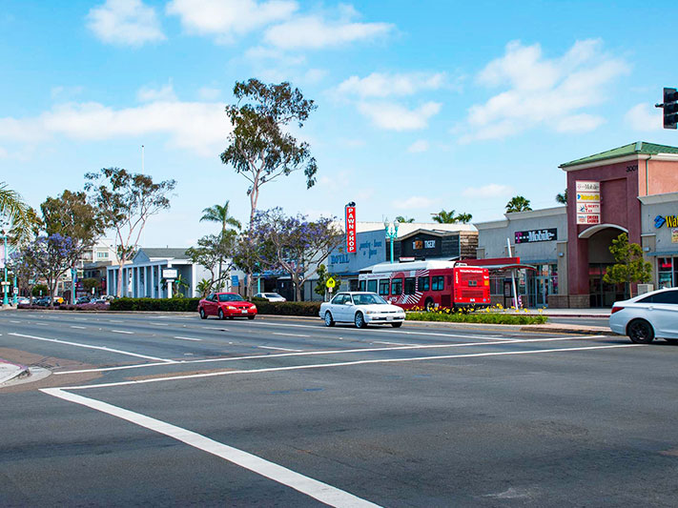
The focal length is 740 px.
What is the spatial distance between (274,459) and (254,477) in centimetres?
70

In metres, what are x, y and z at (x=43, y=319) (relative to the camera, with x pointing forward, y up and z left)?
(47.31, -4.16, 18.68)

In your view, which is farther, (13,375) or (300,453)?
(13,375)

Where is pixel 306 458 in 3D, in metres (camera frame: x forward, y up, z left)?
(7.20, -1.98, 0.31)

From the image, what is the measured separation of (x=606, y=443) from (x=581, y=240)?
42.7 metres

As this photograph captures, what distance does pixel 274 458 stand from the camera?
7.20 m

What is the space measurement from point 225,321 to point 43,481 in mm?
32604

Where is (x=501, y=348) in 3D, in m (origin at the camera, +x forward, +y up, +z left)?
(19.29, -2.46, -4.22)

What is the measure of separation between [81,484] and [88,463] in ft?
2.64

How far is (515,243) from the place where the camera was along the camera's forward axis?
52430 millimetres

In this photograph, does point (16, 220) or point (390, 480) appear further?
point (16, 220)

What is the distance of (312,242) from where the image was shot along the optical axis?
5254 cm

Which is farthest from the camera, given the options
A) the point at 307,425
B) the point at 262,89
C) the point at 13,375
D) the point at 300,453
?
the point at 262,89

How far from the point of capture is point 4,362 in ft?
58.1

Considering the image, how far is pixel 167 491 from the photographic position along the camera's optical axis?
611 centimetres

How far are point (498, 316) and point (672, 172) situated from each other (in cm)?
2196

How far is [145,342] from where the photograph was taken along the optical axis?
24.1 metres

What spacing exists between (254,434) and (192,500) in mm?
2647

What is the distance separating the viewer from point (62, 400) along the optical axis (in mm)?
11633

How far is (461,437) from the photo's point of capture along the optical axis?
8027 millimetres

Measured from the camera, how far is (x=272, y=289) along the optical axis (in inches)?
3026

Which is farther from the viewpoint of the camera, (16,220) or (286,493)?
(16,220)

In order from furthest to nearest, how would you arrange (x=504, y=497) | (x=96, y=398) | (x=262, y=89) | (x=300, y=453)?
(x=262, y=89), (x=96, y=398), (x=300, y=453), (x=504, y=497)
